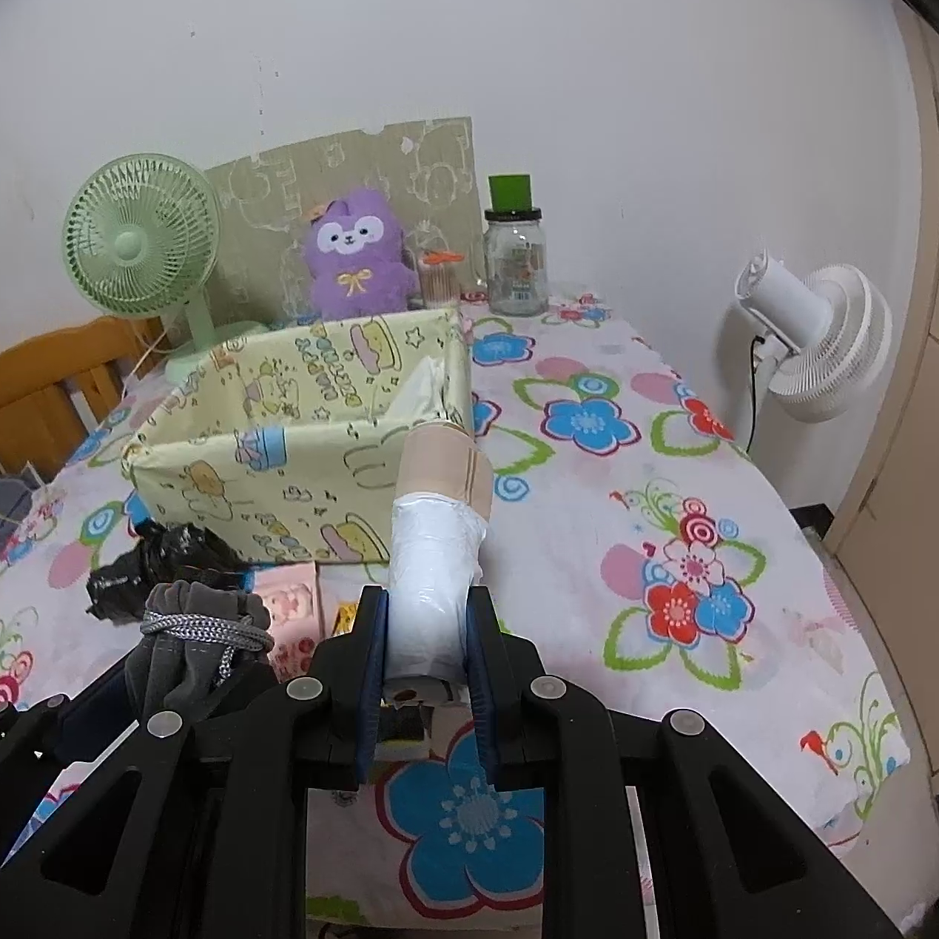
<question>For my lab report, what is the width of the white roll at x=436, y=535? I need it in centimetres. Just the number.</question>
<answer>2.2</answer>
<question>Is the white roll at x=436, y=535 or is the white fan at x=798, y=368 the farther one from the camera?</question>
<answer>white fan</answer>
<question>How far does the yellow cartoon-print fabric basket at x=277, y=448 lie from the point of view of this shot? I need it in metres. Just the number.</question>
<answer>0.212</answer>
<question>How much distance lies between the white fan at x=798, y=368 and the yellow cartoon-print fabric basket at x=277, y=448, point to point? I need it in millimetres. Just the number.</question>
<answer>743</answer>
